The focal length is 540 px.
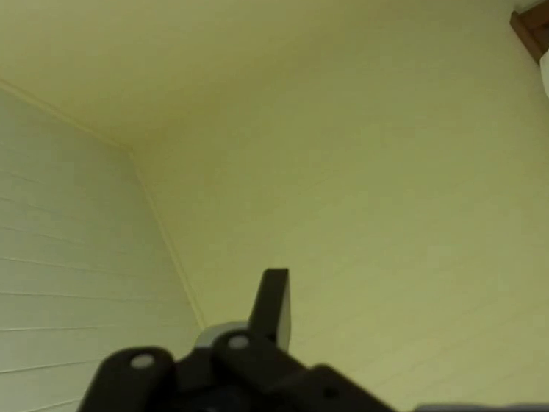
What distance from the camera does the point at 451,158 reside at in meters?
1.885

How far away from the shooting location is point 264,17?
1793mm

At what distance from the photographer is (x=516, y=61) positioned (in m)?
1.922

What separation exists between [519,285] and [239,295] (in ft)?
3.164

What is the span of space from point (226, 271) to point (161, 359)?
73.80 inches

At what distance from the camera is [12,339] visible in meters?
1.115

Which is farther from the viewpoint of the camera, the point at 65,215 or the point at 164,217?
the point at 164,217

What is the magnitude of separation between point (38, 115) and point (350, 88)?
1.056 m

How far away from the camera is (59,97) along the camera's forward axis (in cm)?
170.5

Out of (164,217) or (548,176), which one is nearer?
(548,176)

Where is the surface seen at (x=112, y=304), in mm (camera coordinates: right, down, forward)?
(-431, 265, 1507)

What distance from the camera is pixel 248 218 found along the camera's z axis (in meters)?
2.003

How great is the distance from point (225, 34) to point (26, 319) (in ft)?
3.460

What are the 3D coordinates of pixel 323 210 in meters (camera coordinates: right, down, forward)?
(0.178, 0.017, 1.946)

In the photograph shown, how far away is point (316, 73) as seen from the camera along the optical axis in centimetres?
208.8

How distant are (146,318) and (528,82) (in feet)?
5.051

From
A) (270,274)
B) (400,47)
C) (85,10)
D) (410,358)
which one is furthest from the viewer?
(400,47)

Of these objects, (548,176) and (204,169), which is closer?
(548,176)

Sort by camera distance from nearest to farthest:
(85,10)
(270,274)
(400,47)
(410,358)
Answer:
(270,274)
(85,10)
(410,358)
(400,47)

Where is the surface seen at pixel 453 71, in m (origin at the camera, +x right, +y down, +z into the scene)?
(0.669, -0.504, 1.969)

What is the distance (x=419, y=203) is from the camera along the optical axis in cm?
187.2

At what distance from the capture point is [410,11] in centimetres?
206.8

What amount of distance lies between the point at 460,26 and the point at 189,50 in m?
1.020
